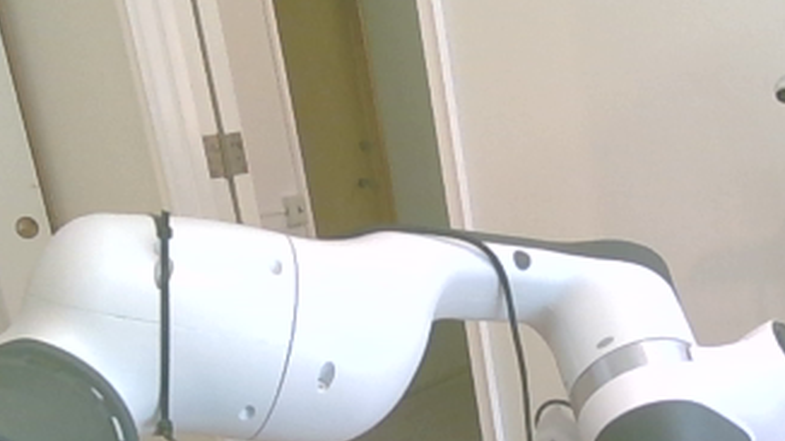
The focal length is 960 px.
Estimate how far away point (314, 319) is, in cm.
44.7
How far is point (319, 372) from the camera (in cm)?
45.1
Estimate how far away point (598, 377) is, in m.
0.604
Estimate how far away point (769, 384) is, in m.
0.610
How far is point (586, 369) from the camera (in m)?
0.615
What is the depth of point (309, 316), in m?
0.447
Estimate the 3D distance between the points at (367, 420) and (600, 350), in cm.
18.6
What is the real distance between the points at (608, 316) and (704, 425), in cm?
9.5
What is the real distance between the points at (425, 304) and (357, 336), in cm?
5.3
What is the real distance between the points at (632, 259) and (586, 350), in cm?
7.9
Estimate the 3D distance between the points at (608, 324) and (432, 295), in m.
0.146
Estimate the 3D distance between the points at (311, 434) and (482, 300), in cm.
17.6
